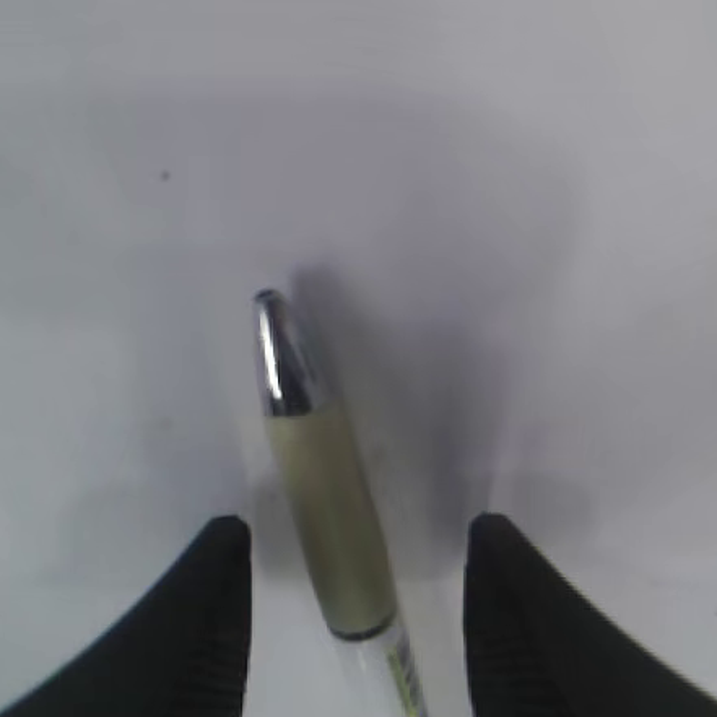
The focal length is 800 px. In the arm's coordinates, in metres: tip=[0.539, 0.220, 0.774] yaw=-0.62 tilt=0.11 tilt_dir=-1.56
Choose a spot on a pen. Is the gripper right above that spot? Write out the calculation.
Pen: pixel (312, 472)
Spot straight below the gripper: (360, 574)
Gap right in the image ~ -0.007 m
Gap up in the image ~ 0.020 m
Image right, in the arm's axes = (cos(yaw), sin(yaw)) = (cos(-0.62), sin(-0.62)) = (0.814, -0.581)
Image up, in the arm's axes = (-sin(yaw), cos(yaw)) = (0.581, 0.814)
Move = gap right * image right + gap up * image up = -0.007 * (0.814, -0.581) + 0.020 * (0.581, 0.814) = (0.006, 0.020) m
Target = tip + move = (0.539, 0.220) + (0.006, 0.020) = (0.545, 0.240) m
Length of the move = sqrt(0.006**2 + 0.020**2) = 0.021 m
Lined up (within 0.02 m)? 0.021 >= 0.02, so no
